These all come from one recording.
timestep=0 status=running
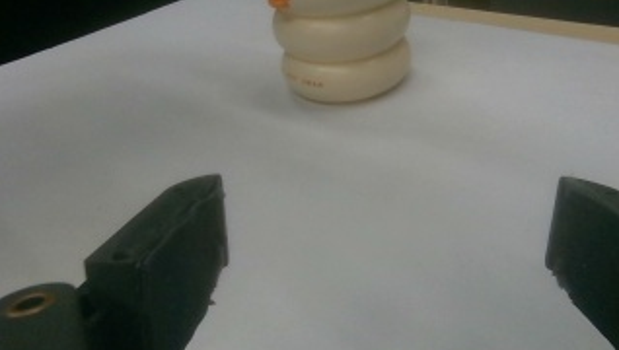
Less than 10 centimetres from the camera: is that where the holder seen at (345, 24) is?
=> no
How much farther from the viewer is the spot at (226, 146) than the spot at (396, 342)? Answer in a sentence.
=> Subtracting the depth of the spot at (396, 342) from that of the spot at (226, 146) gives 13.0 centimetres.
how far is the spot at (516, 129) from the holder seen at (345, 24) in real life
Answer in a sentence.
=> A straight line from the holder seen at (345, 24) to the spot at (516, 129) would be 13.3 centimetres long.
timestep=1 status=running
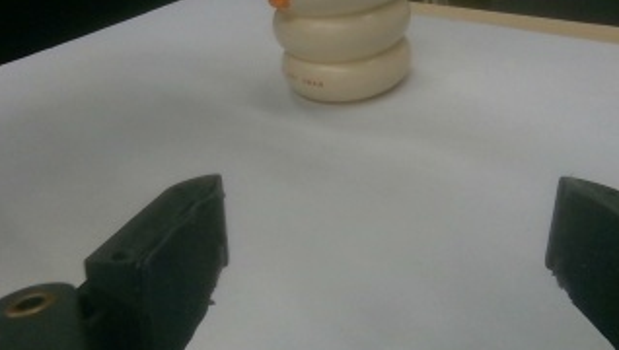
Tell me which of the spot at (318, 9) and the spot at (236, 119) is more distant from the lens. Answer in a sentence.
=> Of the spot at (318, 9) and the spot at (236, 119), the more remote from the camera is the spot at (236, 119).
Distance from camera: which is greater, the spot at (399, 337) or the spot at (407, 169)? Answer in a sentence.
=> Between the spot at (407, 169) and the spot at (399, 337), the one that lies farther from the camera is the spot at (407, 169).
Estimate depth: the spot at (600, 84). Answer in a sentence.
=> The spot at (600, 84) lies at roughly 29.1 centimetres from the camera.
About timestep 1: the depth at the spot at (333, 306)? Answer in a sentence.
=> The estimated depth of the spot at (333, 306) from the camera is 18.7 centimetres.
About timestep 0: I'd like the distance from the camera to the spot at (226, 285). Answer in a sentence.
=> The photo places the spot at (226, 285) at a depth of 20.6 centimetres.
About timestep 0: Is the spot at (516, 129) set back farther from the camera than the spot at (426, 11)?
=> no
